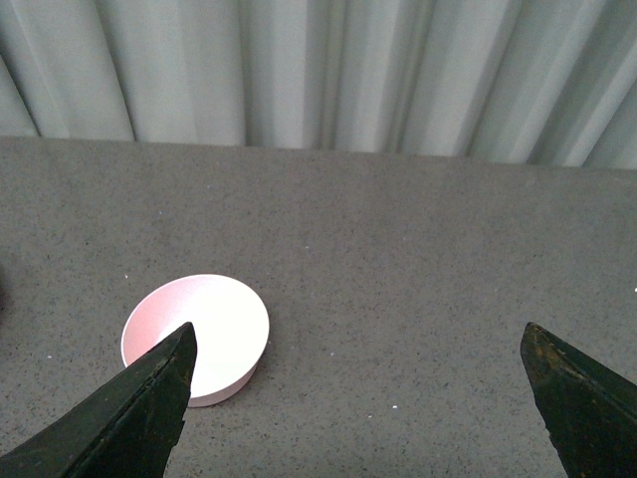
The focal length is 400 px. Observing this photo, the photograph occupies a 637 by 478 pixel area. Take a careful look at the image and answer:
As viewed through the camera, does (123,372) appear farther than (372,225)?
No

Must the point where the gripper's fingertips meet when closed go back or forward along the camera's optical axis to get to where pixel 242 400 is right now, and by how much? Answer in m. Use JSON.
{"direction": "forward", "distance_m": 0.239}

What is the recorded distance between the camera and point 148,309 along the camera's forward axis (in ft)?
1.15

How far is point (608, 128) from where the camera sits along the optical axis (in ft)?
2.13

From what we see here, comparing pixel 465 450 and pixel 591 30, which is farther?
pixel 591 30

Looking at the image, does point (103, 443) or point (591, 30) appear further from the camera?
point (591, 30)

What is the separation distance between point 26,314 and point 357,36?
20.92 inches

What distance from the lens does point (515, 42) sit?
589mm

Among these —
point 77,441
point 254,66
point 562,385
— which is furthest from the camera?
point 254,66

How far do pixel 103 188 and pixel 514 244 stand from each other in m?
0.55

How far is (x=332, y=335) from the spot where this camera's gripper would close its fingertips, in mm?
299

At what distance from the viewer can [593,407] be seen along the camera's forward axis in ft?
0.25

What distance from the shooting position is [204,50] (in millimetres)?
533

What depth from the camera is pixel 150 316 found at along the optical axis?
35.4 cm

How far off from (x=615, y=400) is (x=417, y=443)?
0.948 feet

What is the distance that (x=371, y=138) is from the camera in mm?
658

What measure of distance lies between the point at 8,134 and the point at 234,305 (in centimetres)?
51.0

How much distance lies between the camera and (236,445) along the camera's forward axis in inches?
12.36

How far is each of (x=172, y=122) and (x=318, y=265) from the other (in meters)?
0.34

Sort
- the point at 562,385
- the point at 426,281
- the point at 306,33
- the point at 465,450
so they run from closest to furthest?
the point at 562,385
the point at 465,450
the point at 426,281
the point at 306,33

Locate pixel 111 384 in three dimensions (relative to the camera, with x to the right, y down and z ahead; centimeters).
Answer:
(-4.0, 2.7, 7.5)

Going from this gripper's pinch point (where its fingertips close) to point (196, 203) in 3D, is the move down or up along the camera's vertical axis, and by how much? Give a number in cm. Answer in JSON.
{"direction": "up", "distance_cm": 7.6}

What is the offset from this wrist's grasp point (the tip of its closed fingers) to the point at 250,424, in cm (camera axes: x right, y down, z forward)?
(-6.5, 12.7, 22.6)

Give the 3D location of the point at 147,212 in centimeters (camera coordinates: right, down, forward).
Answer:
(-21.8, -4.0, 50.3)

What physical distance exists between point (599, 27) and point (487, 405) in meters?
0.55

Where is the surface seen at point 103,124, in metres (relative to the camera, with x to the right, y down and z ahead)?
(-0.329, -0.181, 0.599)

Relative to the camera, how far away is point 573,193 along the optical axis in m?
0.62
